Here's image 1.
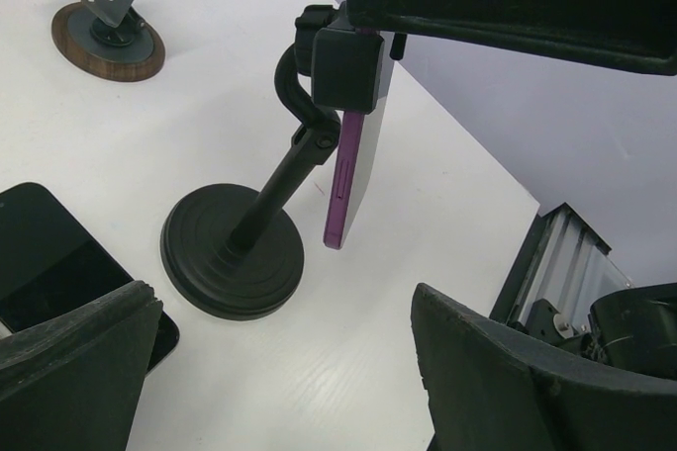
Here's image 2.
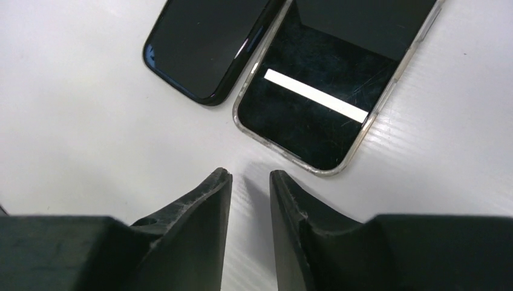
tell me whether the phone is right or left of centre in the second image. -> Right
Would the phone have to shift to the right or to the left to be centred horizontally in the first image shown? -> Right
